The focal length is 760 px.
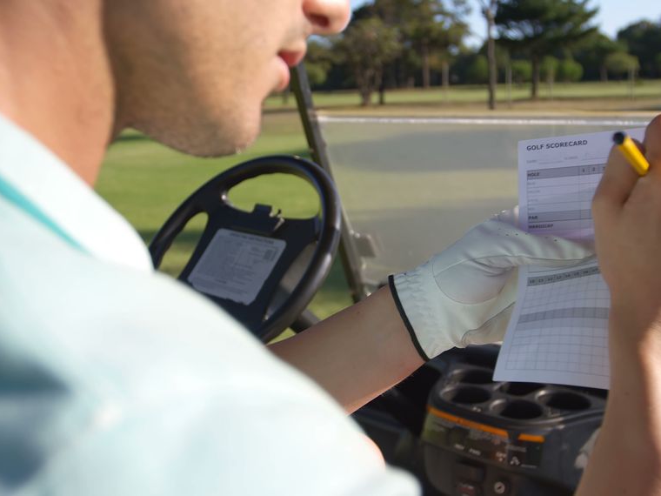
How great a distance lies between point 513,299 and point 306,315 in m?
0.73

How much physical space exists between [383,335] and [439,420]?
48cm

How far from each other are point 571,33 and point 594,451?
44.9 metres

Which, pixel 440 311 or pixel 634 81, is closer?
pixel 440 311

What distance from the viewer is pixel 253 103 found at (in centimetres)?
72

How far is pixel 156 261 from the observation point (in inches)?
74.3

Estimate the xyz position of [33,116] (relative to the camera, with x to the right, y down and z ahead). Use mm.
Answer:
(-214, -95, 553)

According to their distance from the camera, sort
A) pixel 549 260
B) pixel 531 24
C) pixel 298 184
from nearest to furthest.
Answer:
pixel 549 260 < pixel 298 184 < pixel 531 24

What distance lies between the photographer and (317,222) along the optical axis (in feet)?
5.92

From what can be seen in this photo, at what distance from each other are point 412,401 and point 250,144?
46.3 inches

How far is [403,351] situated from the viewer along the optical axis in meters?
1.24

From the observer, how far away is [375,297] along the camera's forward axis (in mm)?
1281

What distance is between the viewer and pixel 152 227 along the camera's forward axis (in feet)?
20.9

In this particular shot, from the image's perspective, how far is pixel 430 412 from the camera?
1662mm

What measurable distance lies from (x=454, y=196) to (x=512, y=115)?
0.98ft

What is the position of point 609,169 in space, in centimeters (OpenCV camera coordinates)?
(32, -9, 87)

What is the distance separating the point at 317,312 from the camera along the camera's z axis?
12.6ft

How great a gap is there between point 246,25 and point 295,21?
0.29 ft

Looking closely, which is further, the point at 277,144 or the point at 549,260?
the point at 277,144

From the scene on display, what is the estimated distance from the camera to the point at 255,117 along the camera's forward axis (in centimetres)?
75

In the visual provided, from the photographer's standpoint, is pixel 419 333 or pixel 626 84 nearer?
pixel 419 333

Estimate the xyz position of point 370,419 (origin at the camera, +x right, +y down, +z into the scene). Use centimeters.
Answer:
(10, 43, 192)

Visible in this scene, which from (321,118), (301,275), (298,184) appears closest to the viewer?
(301,275)
